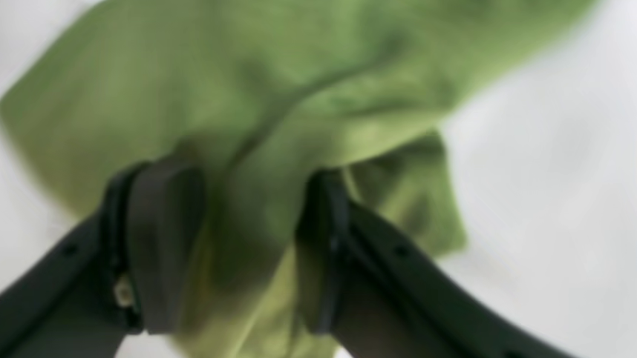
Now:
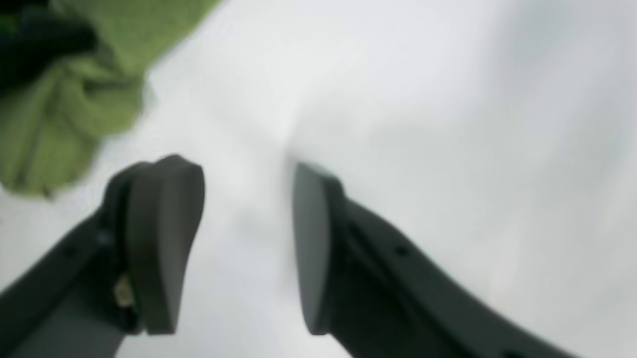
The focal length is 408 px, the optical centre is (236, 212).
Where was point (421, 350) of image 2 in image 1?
on the gripper
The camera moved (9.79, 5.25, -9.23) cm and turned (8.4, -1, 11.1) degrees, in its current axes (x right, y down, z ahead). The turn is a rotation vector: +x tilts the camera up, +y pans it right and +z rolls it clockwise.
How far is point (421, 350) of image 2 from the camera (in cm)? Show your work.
Same point in image 1: it moves with the camera, so can't triangulate
Depth by eye ≈ 6.3 cm
